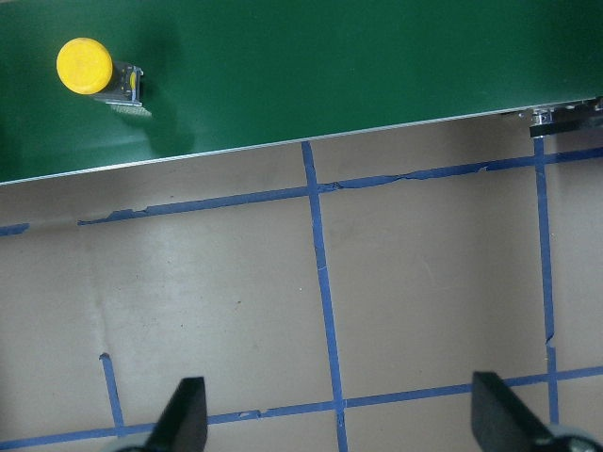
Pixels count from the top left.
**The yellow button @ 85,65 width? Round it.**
4 centimeters

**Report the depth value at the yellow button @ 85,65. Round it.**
30 centimeters

